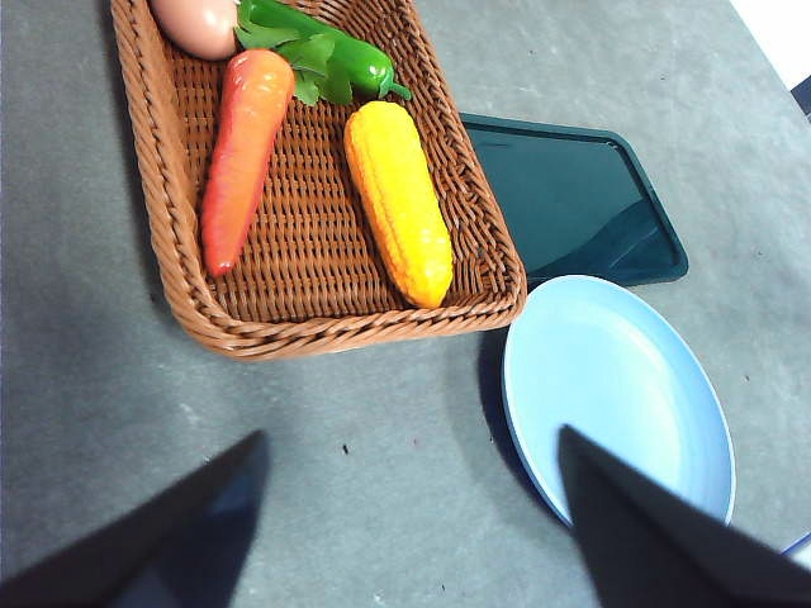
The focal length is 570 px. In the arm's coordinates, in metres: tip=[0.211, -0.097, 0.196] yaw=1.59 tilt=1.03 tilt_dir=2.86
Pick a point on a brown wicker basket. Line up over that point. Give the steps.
Brown wicker basket: at (166, 242)
Going straight down, the gripper lands at: (240, 579)
Offset right in the picture ≈ -0.065 m
Offset up in the picture ≈ 0.114 m
Picture right, in the arm's axes = (cos(yaw), sin(yaw)) = (cos(1.59), sin(1.59)) = (-0.019, 1.000)
Picture up, in the arm's axes = (-sin(yaw), cos(yaw)) = (-1.000, -0.019)
Move = offset right × picture right + offset up × picture up = -0.065 × (-0.019, 1.000) + 0.114 × (-1.000, -0.019) = (-0.113, -0.067) m
Goal = tip + move = (0.211, -0.097) + (-0.113, -0.067) = (0.098, -0.164) m
Length of the move = √((-0.113)² + (-0.067)²) = 0.131 m
Lined up already (within 0.02 m)? 0.131 ≥ 0.02, so no
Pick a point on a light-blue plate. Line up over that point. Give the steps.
Light-blue plate: at (615, 386)
Going straight down, the gripper lands at: (240, 579)
Offset right in the picture ≈ 0.250 m
Offset up in the picture ≈ 0.145 m
Picture right, in the arm's axes = (cos(yaw), sin(yaw)) = (cos(1.59), sin(1.59)) = (-0.019, 1.000)
Picture up, in the arm's axes = (-sin(yaw), cos(yaw)) = (-1.000, -0.019)
Move = offset right × picture right + offset up × picture up = 0.250 × (-0.019, 1.000) + 0.145 × (-1.000, -0.019) = (-0.150, 0.247) m
Goal = tip + move = (0.211, -0.097) + (-0.150, 0.247) = (0.061, 0.150) m
Length of the move = √((-0.150)² + 0.247²) = 0.289 m
Lined up already (within 0.02 m)? 0.289 ≥ 0.02, so no
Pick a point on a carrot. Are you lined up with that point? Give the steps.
Carrot: at (242, 145)
Going straight down, the gripper lands at: (240, 579)
Offset right in the picture ≈ -0.044 m
Offset up in the picture ≈ 0.203 m
Picture right, in the arm's axes = (cos(yaw), sin(yaw)) = (cos(1.59), sin(1.59)) = (-0.019, 1.000)
Picture up, in the arm's axes = (-sin(yaw), cos(yaw)) = (-1.000, -0.019)
Move = offset right × picture right + offset up × picture up = -0.044 × (-0.019, 1.000) + 0.203 × (-1.000, -0.019) = (-0.202, -0.048) m
Goal = tip + move = (0.211, -0.097) + (-0.202, -0.048) = (0.009, -0.145) m
Length of the move = √((-0.202)² + (-0.048)²) = 0.208 m
Lined up (within 0.02 m)? 0.208 ≥ 0.02, so no
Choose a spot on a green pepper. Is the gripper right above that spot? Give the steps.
Green pepper: at (323, 52)
Going straight down, the gripper lands at: (240, 579)
Offset right in the picture ≈ -0.010 m, after correcting for the viewing angle (in raw pixels, the point is right of the landing spot)
Offset up in the picture ≈ 0.297 m
Picture right, in the arm's axes = (cos(yaw), sin(yaw)) = (cos(1.59), sin(1.59)) = (-0.019, 1.000)
Picture up, in the arm's axes = (-sin(yaw), cos(yaw)) = (-1.000, -0.019)
Move = offset right × picture right + offset up × picture up = -0.010 × (-0.019, 1.000) + 0.297 × (-1.000, -0.019) = (-0.297, -0.016) m
Goal = tip + move = (0.211, -0.097) + (-0.297, -0.016) = (-0.086, -0.113) m
Length of the move = √((-0.297)² + (-0.016)²) = 0.297 m
Lined up (within 0.02 m)? 0.297 ≥ 0.02, so no
